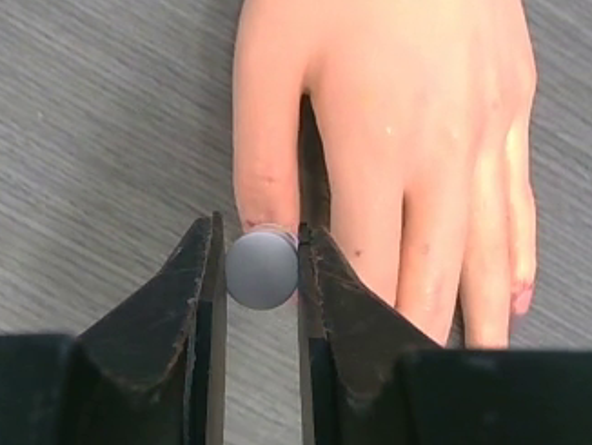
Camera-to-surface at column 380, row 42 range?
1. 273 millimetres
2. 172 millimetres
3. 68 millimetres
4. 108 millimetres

2.

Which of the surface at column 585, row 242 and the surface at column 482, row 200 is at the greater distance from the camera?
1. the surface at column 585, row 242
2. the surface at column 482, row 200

1.

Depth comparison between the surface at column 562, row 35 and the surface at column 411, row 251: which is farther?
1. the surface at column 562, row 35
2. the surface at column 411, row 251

1.

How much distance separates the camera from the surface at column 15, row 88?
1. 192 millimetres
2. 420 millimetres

1.

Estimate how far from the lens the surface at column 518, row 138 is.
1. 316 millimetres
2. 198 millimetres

2.

